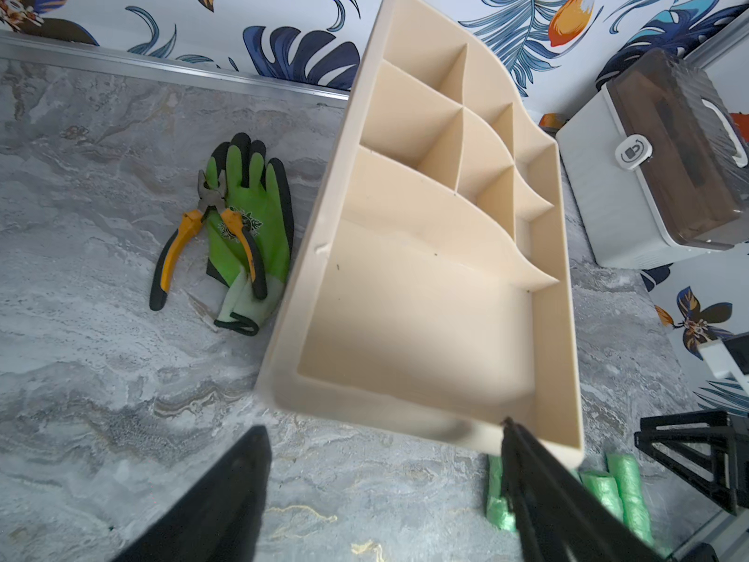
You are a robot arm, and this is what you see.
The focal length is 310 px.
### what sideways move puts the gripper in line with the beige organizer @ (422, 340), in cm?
Right 1.7 cm

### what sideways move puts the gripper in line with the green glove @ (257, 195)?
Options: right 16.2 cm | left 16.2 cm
left 16.2 cm

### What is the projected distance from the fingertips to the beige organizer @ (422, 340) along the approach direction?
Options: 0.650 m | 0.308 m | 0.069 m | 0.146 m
0.069 m

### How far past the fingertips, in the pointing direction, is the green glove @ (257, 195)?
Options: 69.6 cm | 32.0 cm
32.0 cm

